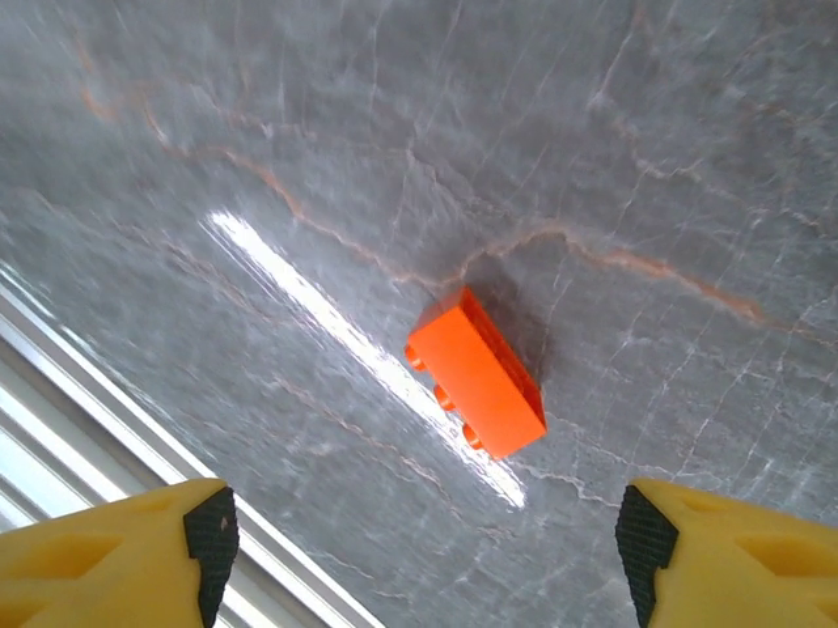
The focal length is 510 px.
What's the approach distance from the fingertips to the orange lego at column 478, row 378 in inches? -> 2.3
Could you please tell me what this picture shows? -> An orange toy brick lies on its side on a grey, marble-patterned surface, with two yellow gripper fingers with dark pads at the bottom corners.
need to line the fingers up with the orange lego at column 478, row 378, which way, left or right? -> right
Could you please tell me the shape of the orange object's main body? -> A rectangular block
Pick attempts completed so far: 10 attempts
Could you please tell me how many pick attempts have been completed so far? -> 10 attempts have been completed so far.
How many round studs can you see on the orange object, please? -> There are three studs visible.
